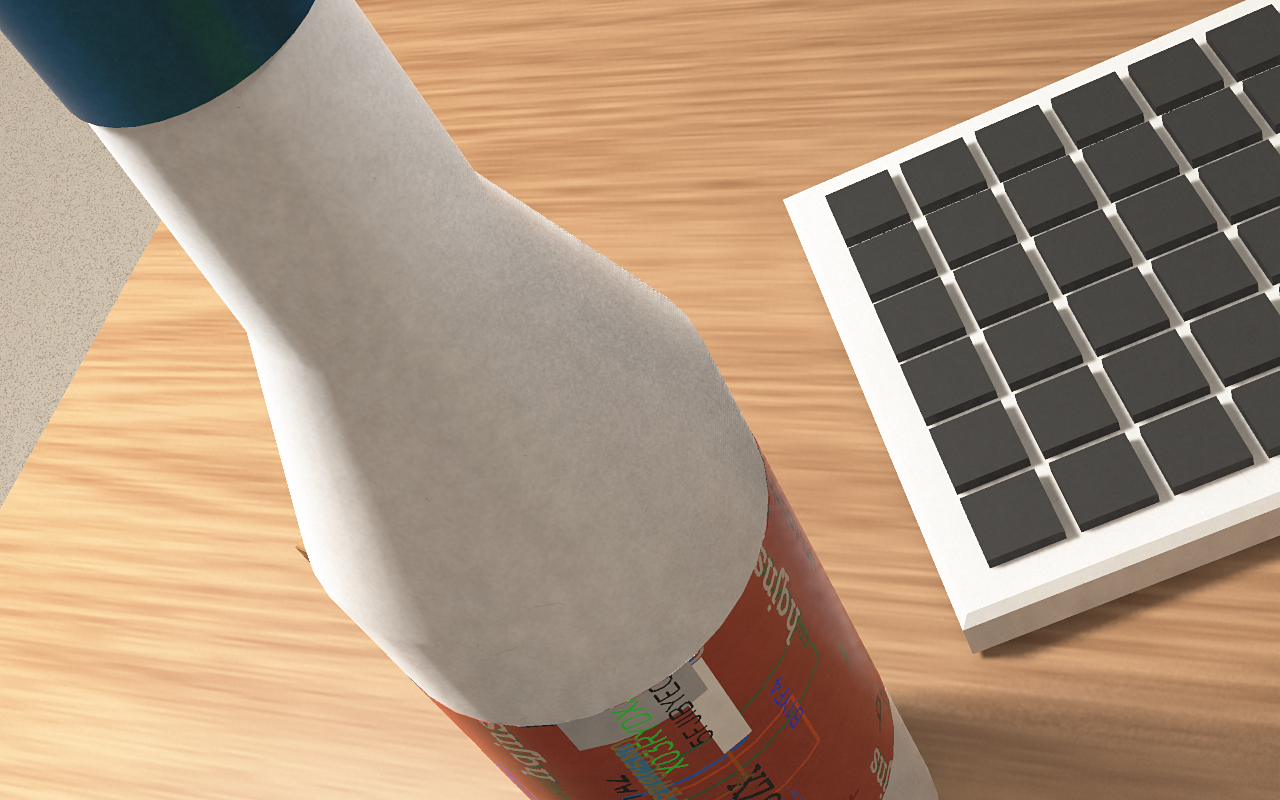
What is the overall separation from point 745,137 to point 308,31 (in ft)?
0.963

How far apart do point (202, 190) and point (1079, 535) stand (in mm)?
211

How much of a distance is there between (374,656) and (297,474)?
192mm

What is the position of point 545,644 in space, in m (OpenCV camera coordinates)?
(-0.012, 0.030, 0.204)

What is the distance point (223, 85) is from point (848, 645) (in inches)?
5.75

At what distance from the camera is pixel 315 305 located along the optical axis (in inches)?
6.88

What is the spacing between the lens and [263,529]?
16.57 inches

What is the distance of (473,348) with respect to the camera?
0.184 m

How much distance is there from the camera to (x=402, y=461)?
188 millimetres

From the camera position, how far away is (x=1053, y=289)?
0.360m

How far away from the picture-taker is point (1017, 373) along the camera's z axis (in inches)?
13.66

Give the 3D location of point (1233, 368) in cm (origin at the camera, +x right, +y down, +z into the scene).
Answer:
(11.8, -0.6, 32.9)

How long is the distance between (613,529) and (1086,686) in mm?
156

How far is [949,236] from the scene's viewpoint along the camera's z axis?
0.375 m

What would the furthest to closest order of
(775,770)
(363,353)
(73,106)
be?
(775,770) → (363,353) → (73,106)

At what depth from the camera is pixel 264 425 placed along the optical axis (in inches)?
17.45

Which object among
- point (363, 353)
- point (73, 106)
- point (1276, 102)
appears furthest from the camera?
point (1276, 102)

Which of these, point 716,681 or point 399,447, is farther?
point 716,681

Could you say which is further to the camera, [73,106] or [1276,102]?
[1276,102]

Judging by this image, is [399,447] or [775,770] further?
[775,770]

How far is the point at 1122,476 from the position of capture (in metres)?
0.324

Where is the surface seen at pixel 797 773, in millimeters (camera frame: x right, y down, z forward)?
(24, 56, 250)

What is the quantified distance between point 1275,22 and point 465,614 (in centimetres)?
26.9
